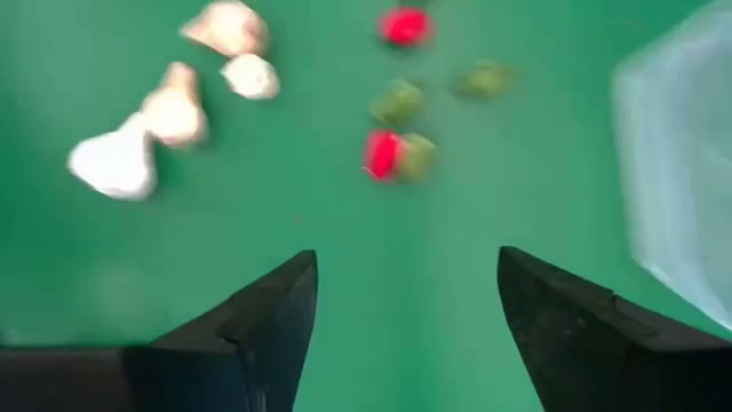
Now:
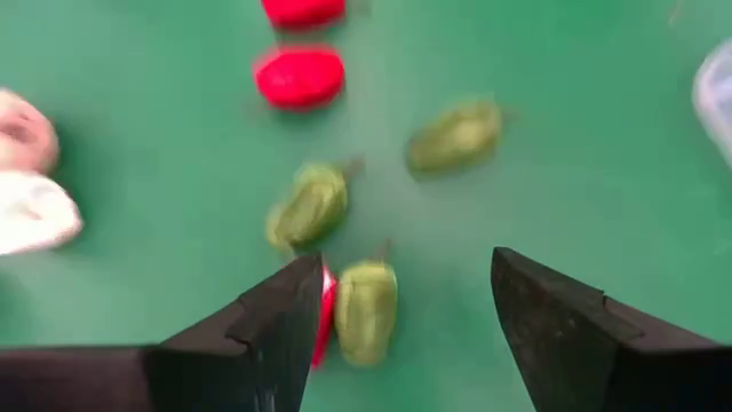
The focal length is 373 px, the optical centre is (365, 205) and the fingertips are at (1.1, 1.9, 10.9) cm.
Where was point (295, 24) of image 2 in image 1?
out of view
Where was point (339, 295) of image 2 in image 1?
[402, 148]
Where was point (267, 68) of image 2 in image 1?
[385, 18]
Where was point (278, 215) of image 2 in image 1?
[380, 103]
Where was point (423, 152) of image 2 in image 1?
[461, 85]
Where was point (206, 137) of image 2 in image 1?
[346, 50]
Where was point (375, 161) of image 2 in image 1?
[435, 82]
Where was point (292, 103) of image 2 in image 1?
[396, 41]
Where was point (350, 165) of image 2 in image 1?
[420, 81]
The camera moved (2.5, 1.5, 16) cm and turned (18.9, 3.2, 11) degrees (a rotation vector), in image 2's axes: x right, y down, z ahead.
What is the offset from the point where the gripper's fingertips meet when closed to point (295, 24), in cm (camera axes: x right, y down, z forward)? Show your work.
In image 1: out of view, so can't triangulate
Depth by eye ~ 16.6 cm
Right of the camera = (x - centre x) * depth / focal length = (295 - 365) * 16.6 / 373 = -3.1 cm
Down from the camera = (y - centre y) * depth / focal length = (24 - 205) * 16.6 / 373 = -8.1 cm
Offset = (right, down, depth) - fingertips = (-3.1, -8.1, 16.6) - (1.1, 1.9, 10.9) = (-4.2, -10.0, 5.7) cm
Between the fingers? no
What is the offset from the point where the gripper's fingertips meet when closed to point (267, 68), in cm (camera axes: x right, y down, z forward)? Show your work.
In image 1: (385, 18)
Lens distortion: small
Corrected for the turn = (385, 18) rotated by (-18.9, -3.2, -11) degrees = (342, 155)
Parallax in y = 155 - 68 = 87 px
Pixels from centre = 155 - 205 = -50 px
Depth = (focal length * move down - pixels from centre * move ahead) / parallax = (373 * 1.5 - (-50) * 16) / 87 = (559.5 - (-800)) / 87 = 1359.5 / 87 = 15.6 cm
Right of the camera = (x - centre x) * depth / focal length = (267 - 365) * 15.6 / 373 = -4.1 cm
Down from the camera = (y - centre y) * depth / focal length = (68 - 205) * 15.6 / 373 = -5.7 cm
Offset = (right, down, depth) - fingertips = (-4.1, -5.7, 15.6) - (1.1, 1.9, 10.9) = (-5.2, -7.6, 4.7) cm
Between the fingers? no
